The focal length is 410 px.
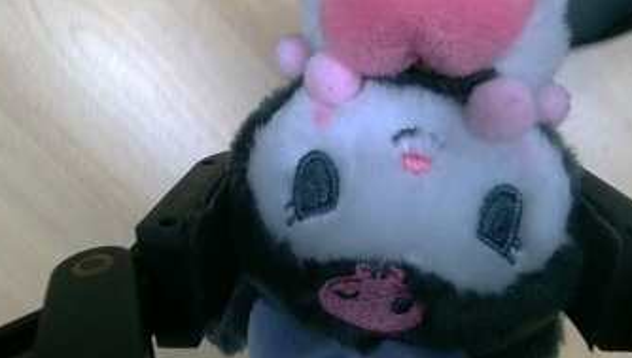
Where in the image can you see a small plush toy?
[411, 192]

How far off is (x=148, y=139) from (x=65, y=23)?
5.5 centimetres

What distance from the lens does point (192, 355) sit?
0.19 m

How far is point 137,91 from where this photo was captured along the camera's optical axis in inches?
6.76

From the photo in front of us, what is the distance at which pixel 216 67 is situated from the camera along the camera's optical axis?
0.17m

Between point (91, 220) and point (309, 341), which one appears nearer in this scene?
point (309, 341)

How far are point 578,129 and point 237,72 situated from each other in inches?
5.60

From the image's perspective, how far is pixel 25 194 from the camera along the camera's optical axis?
0.600 feet

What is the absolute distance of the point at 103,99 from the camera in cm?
17.3

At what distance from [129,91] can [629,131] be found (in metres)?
0.21

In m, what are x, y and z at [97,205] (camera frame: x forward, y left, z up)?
(0.182, 0.092, -0.011)

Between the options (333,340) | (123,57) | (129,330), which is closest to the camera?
(129,330)

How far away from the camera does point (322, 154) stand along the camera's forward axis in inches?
2.45

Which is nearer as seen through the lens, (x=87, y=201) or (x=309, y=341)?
(x=309, y=341)

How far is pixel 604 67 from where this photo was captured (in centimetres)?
15.6

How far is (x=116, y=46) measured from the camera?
6.64 inches

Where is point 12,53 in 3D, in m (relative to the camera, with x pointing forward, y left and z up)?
(0.172, 0.121, 0.050)

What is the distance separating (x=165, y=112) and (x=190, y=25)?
0.120 ft
